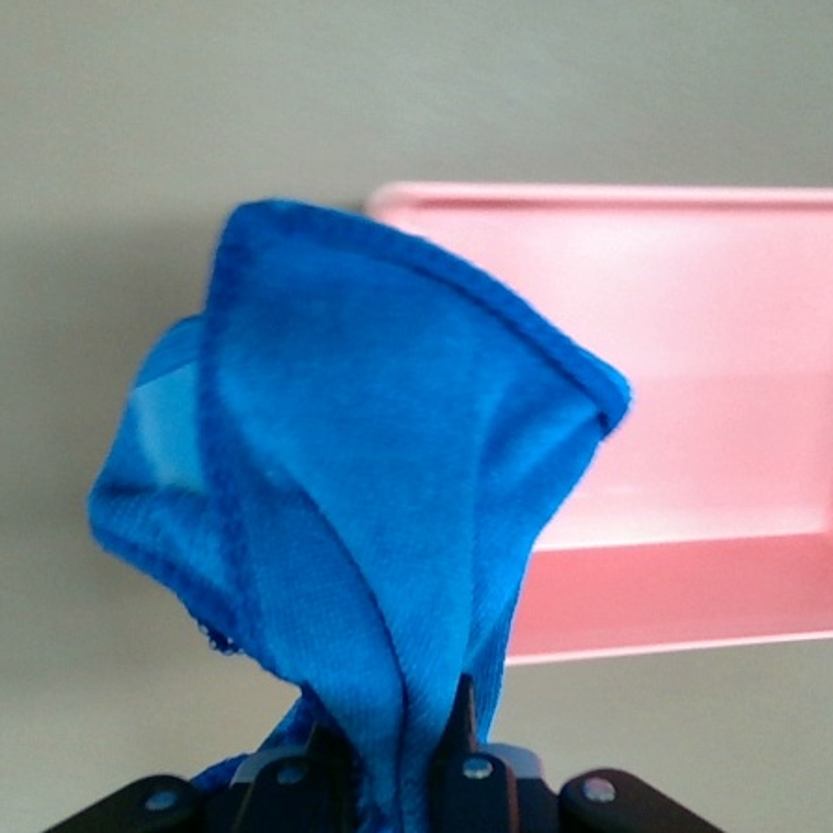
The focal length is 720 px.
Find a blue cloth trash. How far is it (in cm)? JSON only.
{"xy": [351, 446], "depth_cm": 14.5}
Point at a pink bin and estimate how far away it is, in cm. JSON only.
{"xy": [822, 345], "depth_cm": 44.0}
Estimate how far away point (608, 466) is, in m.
0.454
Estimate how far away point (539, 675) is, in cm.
51.3
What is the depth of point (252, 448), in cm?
14.5
